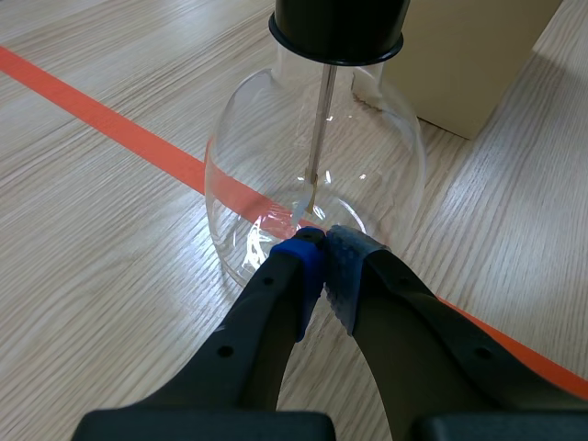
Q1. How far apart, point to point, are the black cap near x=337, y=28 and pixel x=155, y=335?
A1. 15 cm

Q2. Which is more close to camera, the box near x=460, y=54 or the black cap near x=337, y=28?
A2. the black cap

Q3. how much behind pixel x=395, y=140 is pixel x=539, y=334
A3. 4 cm

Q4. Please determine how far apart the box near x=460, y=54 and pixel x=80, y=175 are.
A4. 25 cm

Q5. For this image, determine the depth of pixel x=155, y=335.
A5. 17 cm

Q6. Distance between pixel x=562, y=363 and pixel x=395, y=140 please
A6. 14 cm

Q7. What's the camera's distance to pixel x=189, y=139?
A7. 24 cm

